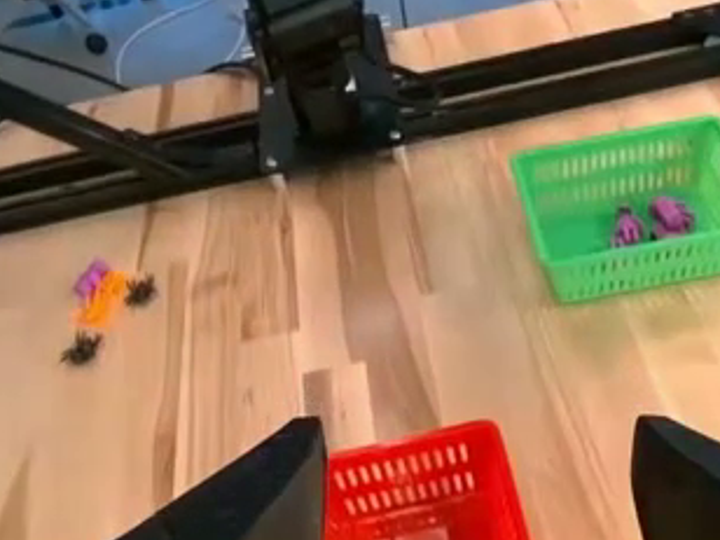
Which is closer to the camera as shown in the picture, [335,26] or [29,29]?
[335,26]

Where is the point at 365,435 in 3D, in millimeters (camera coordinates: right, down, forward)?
(4, 106, 477)

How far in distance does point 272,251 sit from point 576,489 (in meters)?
0.306

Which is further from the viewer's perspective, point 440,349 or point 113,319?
point 113,319

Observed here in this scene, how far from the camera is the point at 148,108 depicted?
0.786 meters

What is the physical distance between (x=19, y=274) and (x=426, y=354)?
14.29 inches

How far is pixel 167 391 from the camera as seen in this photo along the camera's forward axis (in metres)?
0.537

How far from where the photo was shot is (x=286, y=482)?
0.082 metres

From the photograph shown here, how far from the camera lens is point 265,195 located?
662 mm

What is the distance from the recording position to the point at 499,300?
0.530 m

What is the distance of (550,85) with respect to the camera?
65.9cm

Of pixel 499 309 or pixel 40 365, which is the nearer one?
pixel 499 309

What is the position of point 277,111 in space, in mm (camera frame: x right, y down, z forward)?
(-72, -140, 689)

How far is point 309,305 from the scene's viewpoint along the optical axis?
0.564 meters

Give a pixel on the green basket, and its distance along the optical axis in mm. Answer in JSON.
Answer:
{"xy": [641, 206], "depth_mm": 559}

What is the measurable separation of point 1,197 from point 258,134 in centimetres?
24.7

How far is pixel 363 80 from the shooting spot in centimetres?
67.4

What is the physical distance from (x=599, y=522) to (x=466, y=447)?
0.285 ft
